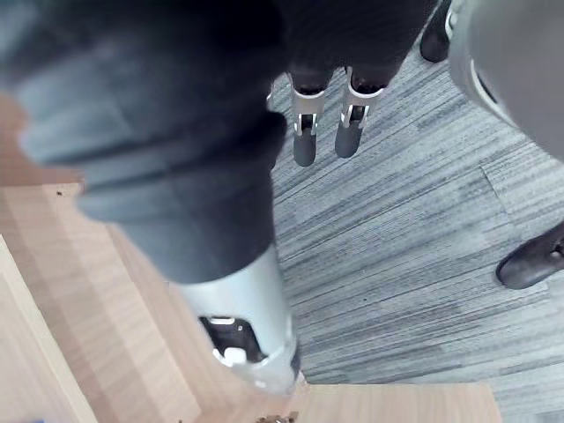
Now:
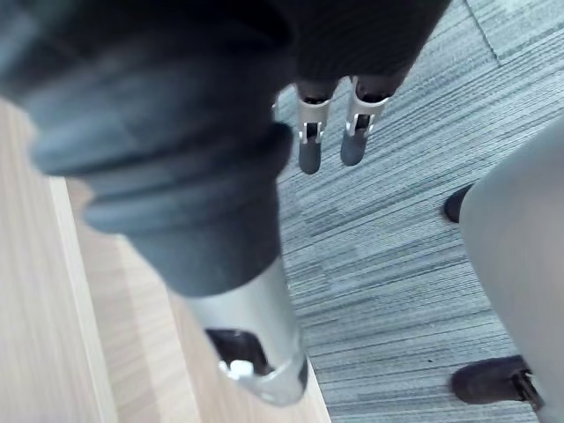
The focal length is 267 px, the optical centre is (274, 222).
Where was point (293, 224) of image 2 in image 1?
hidden
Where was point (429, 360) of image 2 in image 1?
[364, 299]
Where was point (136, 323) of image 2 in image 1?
[108, 314]
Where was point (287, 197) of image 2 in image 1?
hidden
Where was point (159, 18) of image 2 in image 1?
on the gripper
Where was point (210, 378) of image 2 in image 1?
[188, 348]
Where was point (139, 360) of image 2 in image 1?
[118, 345]
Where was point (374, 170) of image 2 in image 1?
hidden
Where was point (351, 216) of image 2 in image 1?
[286, 186]
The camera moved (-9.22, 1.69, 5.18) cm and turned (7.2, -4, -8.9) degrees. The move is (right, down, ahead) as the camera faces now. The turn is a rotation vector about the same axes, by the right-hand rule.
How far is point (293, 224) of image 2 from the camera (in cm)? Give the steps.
In image 1: hidden, so can't triangulate
Depth ~ 68.4 cm
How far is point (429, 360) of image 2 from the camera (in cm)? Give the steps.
In image 1: (364, 299)
Lens distortion: small
With the camera's turn undone = (364, 299) rotated by (-7.2, 4, 8.9) degrees = (373, 355)
Shift in x = 373 - 429 = -56 px
Pixels from centre = 373 - 274 = 99 px
Depth = (focal length * move right - pixels from centre * move ahead) / shift = (267 * (-9.22) - 99 * 5.18) / (-56) = (-2461.74 - 512.82) / (-56) = -2974.56 / (-56) = 53.1 cm
